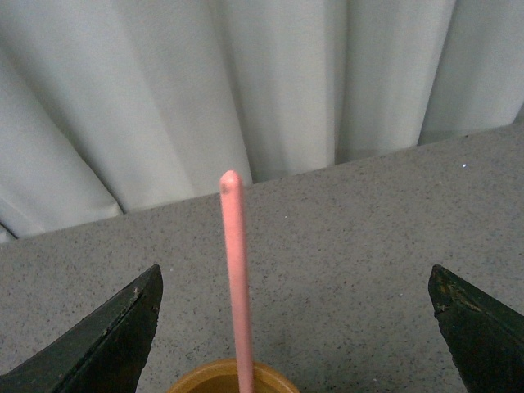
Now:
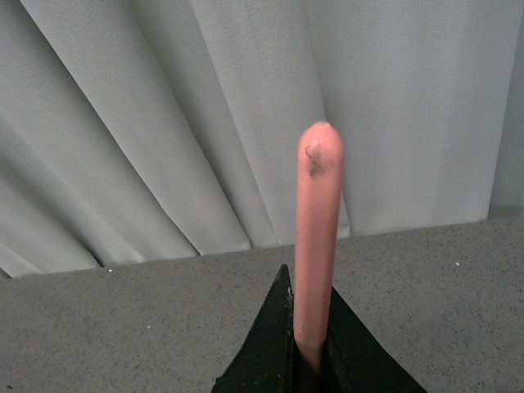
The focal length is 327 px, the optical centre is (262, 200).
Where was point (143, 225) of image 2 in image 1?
out of view
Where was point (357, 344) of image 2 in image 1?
on the gripper
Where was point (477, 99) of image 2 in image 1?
[170, 56]
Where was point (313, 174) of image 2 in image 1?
moved
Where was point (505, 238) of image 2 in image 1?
[255, 202]
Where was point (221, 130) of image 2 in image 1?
out of view
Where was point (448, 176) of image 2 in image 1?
[184, 142]
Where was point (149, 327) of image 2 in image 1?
out of view
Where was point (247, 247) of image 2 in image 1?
[3, 239]
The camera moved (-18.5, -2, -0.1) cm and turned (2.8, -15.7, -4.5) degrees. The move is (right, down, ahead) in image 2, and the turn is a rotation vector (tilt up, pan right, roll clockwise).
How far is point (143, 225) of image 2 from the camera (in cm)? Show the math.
In image 1: out of view, so can't triangulate
Depth ≈ 44.8 cm
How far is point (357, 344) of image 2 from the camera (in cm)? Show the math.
In image 1: it moves with the camera, so can't triangulate
Depth ≈ 6.6 cm
